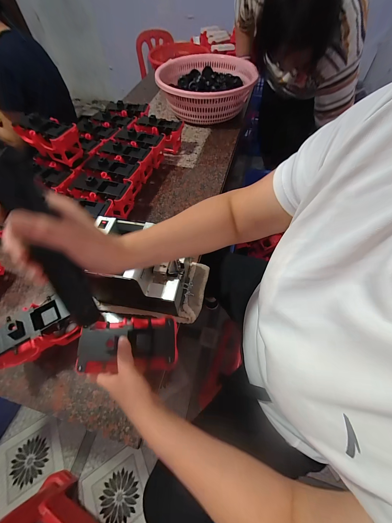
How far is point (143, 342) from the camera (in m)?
0.333
